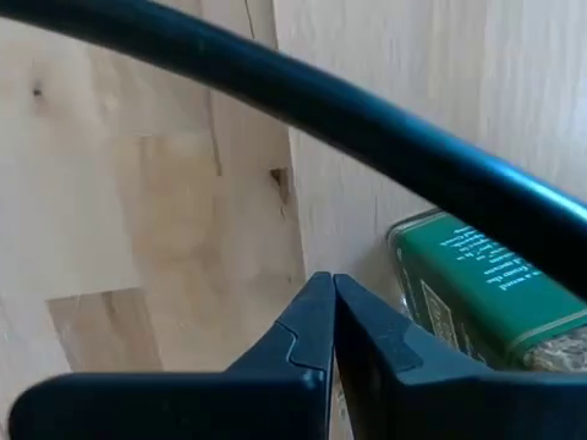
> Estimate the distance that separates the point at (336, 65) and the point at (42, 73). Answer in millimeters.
116 millimeters
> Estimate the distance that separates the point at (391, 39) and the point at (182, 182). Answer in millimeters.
102 millimeters
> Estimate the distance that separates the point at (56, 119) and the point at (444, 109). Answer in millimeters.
149 millimeters
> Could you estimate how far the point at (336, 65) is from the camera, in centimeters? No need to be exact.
12 centimeters
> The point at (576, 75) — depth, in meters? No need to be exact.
0.13 meters
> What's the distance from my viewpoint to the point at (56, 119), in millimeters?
159 millimeters
